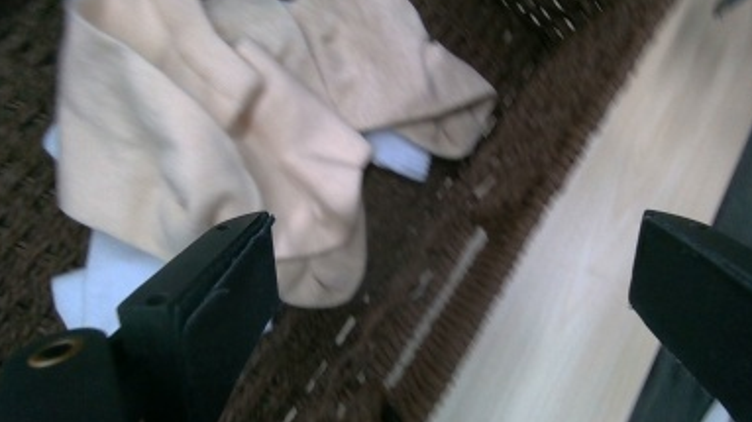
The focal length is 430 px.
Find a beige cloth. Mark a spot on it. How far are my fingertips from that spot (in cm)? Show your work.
Where the fingertips would meet: pixel (446, 232), depth ≈ 11.4 cm
Beige cloth: pixel (220, 95), depth ≈ 19.0 cm
Ahead = object depth - fingertip depth = 19.0 - 11.4 = 7.6 cm
Right of the fingertips ≈ -9.5 cm
Down from the fingertips ≈ -5.6 cm
Straight-line distance = √(ahead² + right² + down²) = √(7.6² + (-9.5)² + (-5.6)²) = 13.4 cm
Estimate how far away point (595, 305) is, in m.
0.274
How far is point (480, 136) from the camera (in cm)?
25.0
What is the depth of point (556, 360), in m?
0.262
